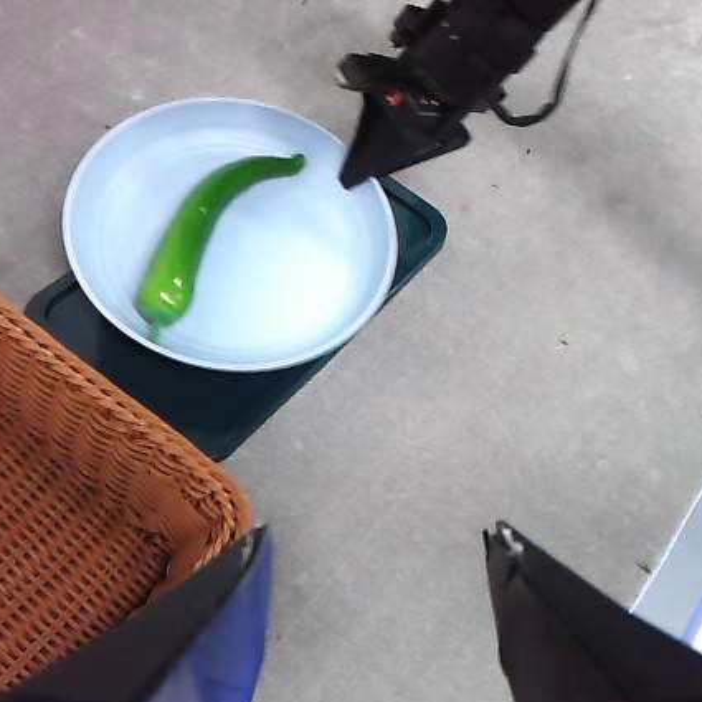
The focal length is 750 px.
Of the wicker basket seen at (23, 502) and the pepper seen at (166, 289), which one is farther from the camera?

Probably the pepper.

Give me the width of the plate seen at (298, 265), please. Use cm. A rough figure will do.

It measures about 22 cm.

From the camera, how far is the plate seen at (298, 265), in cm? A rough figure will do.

Close to 52 cm.

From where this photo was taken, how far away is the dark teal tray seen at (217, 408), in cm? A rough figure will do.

Its depth is about 46 cm.

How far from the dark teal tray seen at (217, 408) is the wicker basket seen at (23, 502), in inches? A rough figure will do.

Looks like 5 in.

